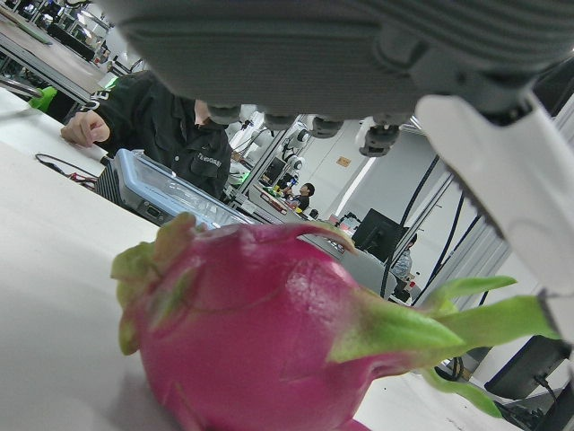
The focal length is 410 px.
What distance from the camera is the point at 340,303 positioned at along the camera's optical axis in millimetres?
173

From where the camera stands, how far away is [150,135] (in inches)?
51.35

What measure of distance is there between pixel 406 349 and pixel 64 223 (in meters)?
0.257

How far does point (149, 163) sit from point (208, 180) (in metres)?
0.822

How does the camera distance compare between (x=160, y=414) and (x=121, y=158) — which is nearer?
(x=160, y=414)

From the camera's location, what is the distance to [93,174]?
0.806m

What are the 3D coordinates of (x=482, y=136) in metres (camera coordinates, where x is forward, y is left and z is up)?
(0.076, -0.036, 0.014)

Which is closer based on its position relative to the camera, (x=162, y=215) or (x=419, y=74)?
(x=419, y=74)

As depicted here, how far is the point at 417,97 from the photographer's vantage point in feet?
0.289

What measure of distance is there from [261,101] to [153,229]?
1.170ft

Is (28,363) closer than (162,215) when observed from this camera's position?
Yes

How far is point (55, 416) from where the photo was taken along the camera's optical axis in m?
0.153

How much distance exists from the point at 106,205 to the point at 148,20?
1.161 ft

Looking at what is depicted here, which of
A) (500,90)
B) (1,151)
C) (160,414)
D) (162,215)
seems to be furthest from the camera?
(162,215)

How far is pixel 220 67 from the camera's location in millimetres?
87

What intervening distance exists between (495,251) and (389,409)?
0.447m

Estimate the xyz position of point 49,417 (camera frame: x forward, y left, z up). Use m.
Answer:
(0.151, 0.087, -0.074)

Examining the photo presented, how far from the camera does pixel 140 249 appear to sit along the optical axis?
0.598 feet

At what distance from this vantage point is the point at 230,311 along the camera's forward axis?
0.163 metres

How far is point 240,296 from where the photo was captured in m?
0.165

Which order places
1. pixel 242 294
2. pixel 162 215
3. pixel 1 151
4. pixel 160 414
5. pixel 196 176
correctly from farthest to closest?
pixel 196 176
pixel 162 215
pixel 1 151
pixel 160 414
pixel 242 294

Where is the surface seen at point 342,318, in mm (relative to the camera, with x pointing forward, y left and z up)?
(169, -22, -43)

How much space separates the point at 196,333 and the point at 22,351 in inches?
2.93
